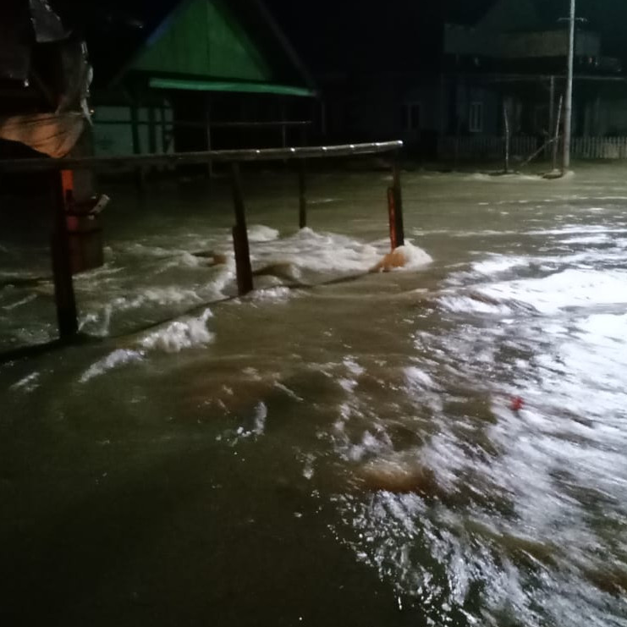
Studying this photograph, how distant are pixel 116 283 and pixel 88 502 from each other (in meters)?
5.77

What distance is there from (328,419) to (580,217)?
11.2 m

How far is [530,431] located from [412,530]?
56.3 inches

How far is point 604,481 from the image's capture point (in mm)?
4244

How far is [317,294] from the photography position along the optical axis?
8601 mm

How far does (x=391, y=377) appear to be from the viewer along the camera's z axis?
587 centimetres

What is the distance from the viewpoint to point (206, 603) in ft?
10.5

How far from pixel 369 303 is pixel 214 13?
18684mm

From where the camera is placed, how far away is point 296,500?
4052 mm

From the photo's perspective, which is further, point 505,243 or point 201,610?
point 505,243

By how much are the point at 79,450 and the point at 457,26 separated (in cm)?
3498

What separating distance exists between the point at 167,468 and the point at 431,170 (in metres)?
23.4

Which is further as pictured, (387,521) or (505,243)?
(505,243)

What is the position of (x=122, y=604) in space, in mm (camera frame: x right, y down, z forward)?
(-735, 1119, 3207)

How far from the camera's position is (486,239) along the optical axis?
486 inches

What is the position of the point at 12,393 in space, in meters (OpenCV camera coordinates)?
(-2.04, 0.54, 5.62)

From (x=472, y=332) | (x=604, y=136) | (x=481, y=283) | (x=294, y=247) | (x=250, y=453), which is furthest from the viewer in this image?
(x=604, y=136)

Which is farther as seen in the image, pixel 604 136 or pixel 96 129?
pixel 604 136

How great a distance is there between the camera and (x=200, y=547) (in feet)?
11.9

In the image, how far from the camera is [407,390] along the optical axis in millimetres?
5608

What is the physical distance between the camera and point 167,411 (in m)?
5.20

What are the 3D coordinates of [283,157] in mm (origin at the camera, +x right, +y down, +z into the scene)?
(-317, -1620, 8666)

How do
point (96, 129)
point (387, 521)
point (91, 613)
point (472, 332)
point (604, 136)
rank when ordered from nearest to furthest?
point (91, 613), point (387, 521), point (472, 332), point (96, 129), point (604, 136)
